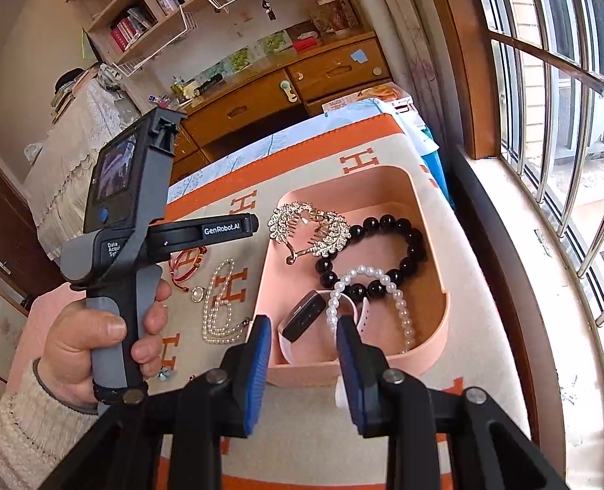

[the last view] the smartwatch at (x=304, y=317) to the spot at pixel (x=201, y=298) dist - 6.0 inches.
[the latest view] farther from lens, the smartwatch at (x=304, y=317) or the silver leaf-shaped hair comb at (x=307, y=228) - The silver leaf-shaped hair comb.
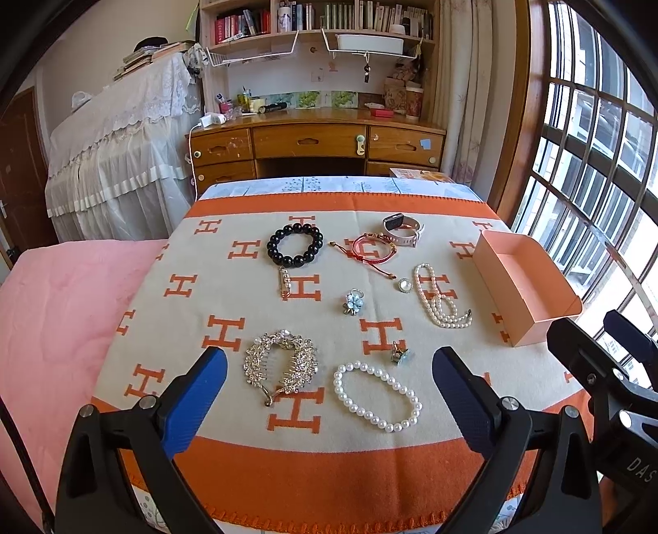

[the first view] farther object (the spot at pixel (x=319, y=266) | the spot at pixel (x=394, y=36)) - The spot at pixel (x=394, y=36).
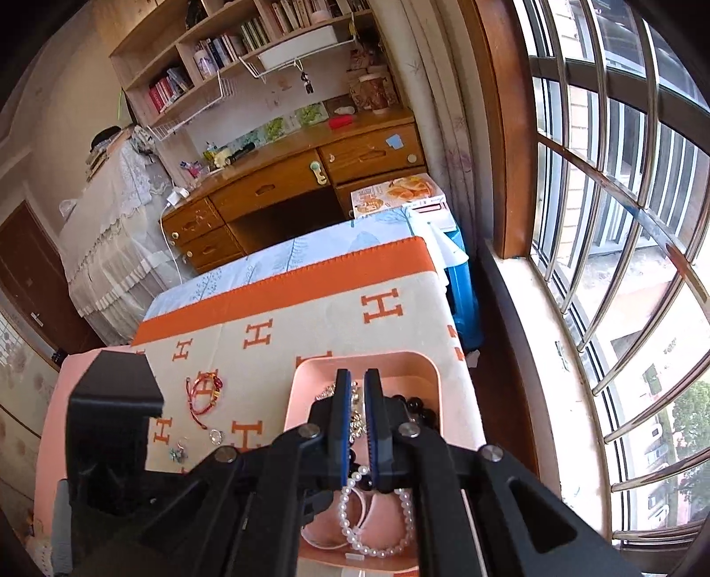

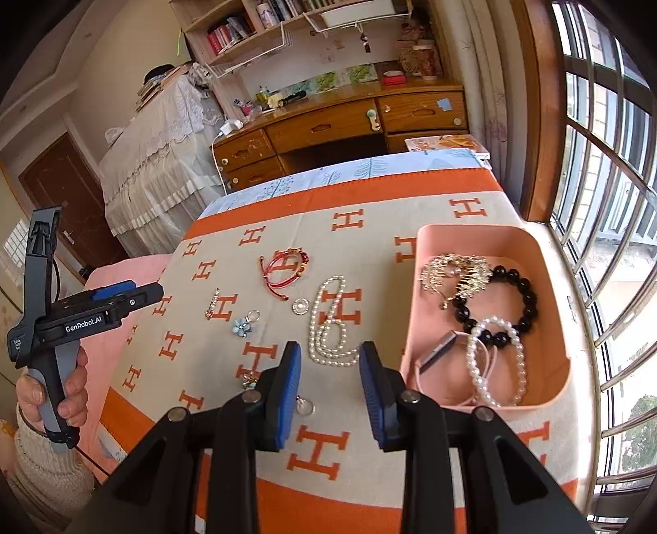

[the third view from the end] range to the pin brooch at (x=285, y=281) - 12.2 inches.
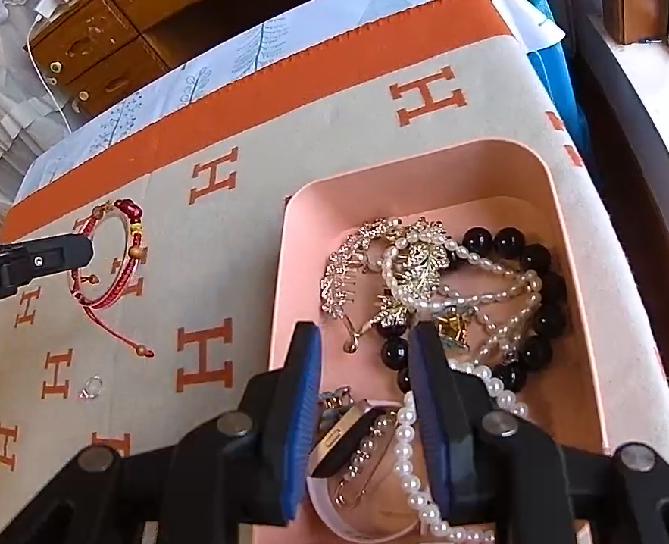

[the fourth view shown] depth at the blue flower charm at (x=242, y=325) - 11.1 inches.
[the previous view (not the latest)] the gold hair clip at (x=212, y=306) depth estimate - 13.3 inches.
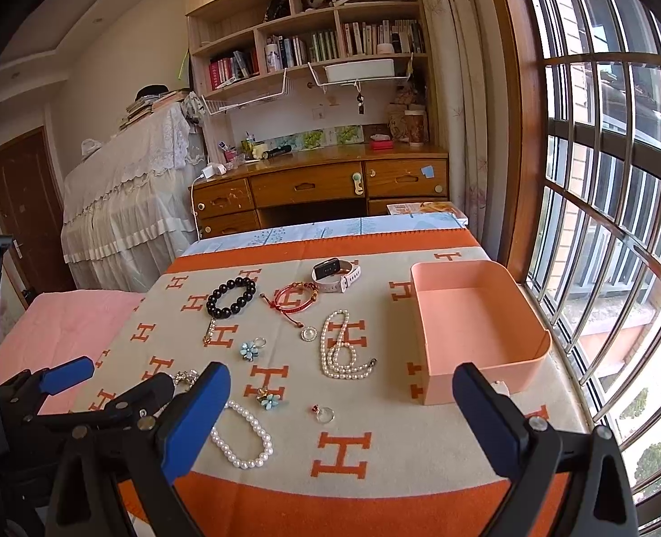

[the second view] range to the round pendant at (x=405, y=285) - 12.1 inches.
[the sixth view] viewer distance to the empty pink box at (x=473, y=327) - 11.4 inches.
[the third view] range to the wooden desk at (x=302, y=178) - 34.7 inches.
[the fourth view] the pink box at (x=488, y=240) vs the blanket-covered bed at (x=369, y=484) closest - The blanket-covered bed.
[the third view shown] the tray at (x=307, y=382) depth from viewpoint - 9.8 inches.
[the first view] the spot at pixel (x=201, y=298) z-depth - 11.9 inches.
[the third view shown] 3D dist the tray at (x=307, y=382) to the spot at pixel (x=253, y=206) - 36.8 inches.
